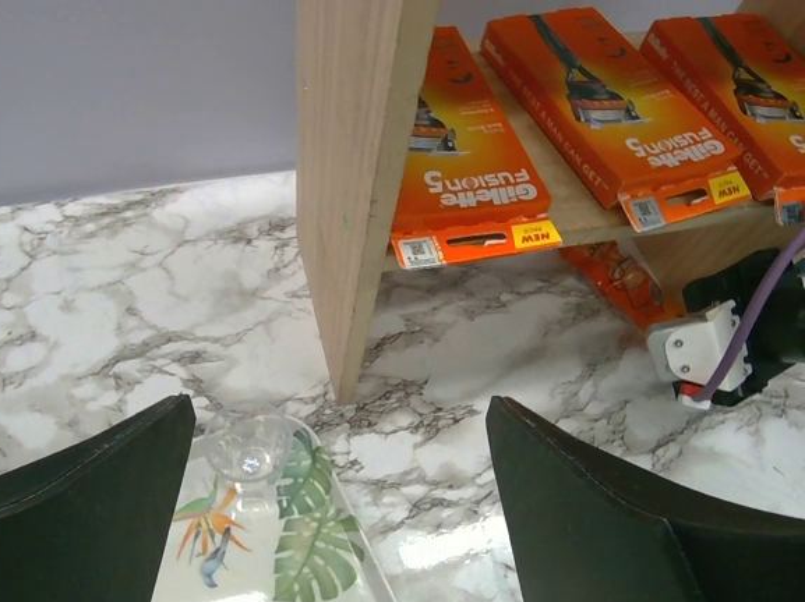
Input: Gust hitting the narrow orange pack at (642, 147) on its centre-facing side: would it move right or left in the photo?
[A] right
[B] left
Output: A
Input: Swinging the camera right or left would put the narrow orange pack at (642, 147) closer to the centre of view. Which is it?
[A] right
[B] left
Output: A
